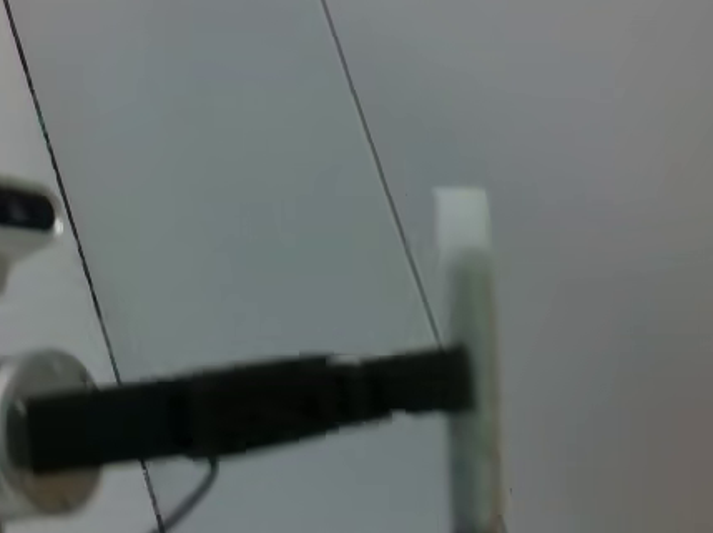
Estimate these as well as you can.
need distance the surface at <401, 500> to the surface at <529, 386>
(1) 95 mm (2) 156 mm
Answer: 2
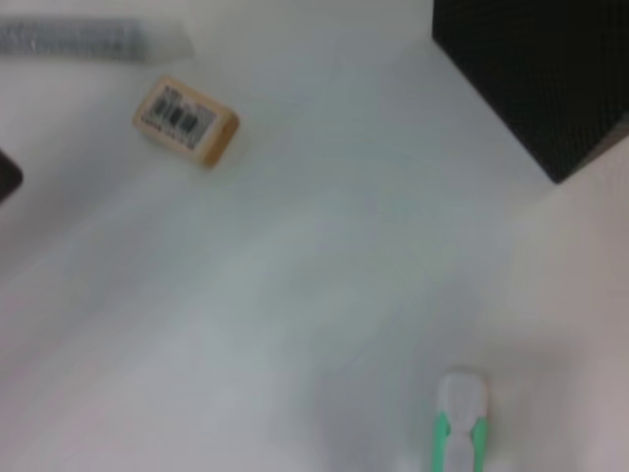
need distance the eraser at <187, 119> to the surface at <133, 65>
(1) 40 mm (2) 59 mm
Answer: 1
